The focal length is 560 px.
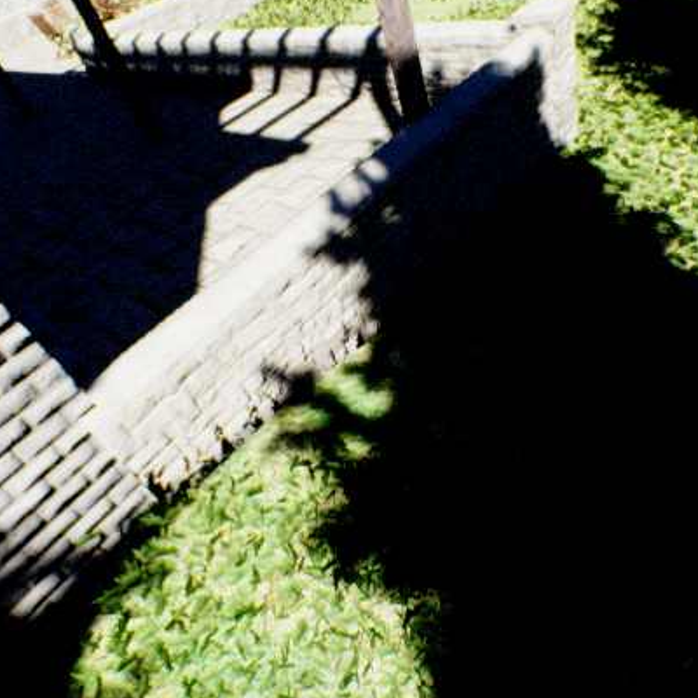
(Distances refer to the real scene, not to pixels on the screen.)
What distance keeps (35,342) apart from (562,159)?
536 cm

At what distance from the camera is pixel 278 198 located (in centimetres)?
563

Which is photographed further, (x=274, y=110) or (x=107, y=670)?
(x=274, y=110)

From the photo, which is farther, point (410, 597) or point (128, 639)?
point (410, 597)

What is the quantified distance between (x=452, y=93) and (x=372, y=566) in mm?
3459

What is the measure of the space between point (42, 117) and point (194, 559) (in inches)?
416

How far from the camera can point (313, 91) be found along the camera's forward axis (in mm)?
7384

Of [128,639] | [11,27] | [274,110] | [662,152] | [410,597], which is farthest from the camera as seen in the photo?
[11,27]

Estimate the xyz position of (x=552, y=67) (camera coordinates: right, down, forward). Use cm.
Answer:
(191, -265, 487)

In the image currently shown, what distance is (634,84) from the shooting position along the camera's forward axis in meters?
6.58

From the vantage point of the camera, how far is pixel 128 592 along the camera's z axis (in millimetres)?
3071

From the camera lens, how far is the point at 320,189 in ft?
18.1

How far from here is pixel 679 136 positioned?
228 inches

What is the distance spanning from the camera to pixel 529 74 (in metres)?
4.65

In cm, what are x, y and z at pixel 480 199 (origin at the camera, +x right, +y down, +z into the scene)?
(116, -132, 472)

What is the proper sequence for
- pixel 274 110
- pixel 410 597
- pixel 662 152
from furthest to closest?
pixel 274 110 > pixel 662 152 > pixel 410 597

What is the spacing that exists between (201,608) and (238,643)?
10.0 inches

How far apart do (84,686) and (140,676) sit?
0.95 ft

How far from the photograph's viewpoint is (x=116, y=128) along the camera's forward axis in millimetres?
8831

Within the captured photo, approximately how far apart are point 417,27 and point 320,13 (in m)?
6.52

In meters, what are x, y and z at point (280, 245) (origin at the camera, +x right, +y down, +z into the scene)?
(-0.41, -0.65, 3.41)

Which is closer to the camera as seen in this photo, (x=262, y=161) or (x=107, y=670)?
(x=107, y=670)

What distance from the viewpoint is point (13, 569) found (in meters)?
2.88
